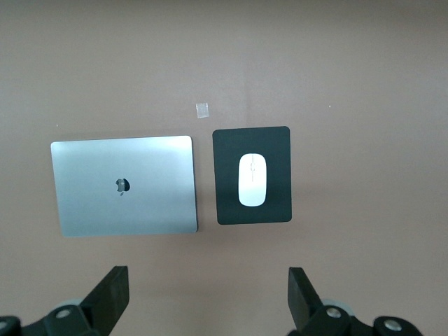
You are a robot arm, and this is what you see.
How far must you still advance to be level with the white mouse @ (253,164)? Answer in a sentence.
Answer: In the gripper's forward direction, the gap from the tips to the white mouse @ (253,164) measures 42.0 cm.
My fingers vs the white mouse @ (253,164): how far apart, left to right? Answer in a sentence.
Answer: Taken left-right from the claw, the white mouse @ (253,164) is located 6.7 cm right.
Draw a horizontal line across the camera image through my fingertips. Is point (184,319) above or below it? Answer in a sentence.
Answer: In the camera image, point (184,319) is below the fingertips.
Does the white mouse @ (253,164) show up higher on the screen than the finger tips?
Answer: Yes.
